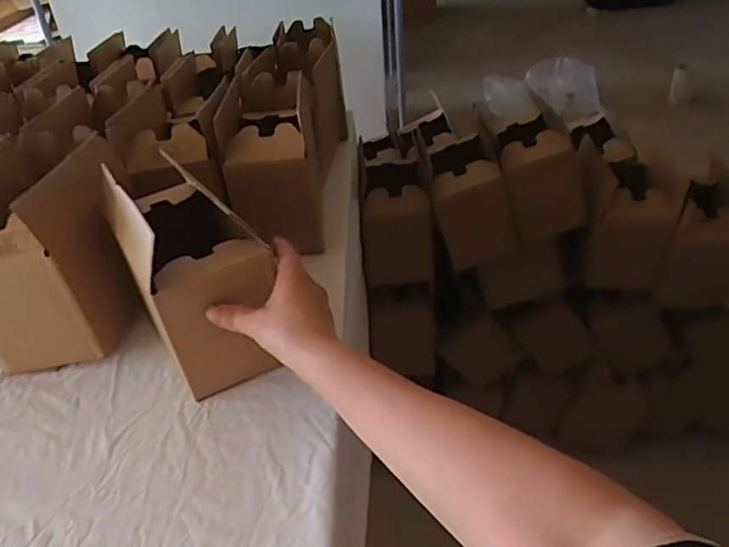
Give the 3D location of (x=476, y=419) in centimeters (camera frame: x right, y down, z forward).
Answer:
(7.2, 9.4, 37.7)

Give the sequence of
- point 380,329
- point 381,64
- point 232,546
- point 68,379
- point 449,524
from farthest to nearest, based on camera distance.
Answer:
point 381,64
point 380,329
point 68,379
point 232,546
point 449,524

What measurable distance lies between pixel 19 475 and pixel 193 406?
0.498 ft

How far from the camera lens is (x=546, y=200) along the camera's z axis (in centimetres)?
107.7

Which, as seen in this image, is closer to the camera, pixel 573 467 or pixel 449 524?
pixel 573 467

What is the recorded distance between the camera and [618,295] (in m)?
1.164

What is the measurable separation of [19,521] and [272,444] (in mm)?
204

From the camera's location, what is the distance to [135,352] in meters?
0.638

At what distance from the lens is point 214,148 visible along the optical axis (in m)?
0.700

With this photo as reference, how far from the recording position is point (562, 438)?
4.363ft

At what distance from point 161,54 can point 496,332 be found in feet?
2.774

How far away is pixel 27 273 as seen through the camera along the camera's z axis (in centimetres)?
54.9

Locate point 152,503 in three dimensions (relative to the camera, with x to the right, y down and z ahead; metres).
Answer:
(-0.169, 0.183, 0.466)

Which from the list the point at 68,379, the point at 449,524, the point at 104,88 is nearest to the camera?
the point at 449,524

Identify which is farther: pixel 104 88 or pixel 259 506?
pixel 104 88

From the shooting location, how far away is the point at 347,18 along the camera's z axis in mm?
1519

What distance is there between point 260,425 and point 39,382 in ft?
0.823

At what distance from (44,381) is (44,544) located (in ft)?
0.665

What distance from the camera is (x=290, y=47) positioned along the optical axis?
40.32 inches

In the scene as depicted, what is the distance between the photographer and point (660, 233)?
1.059m

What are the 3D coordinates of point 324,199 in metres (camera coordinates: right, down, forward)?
(-0.061, -0.115, 0.901)

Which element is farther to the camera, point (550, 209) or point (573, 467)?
point (550, 209)

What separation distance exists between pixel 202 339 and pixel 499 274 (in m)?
0.781
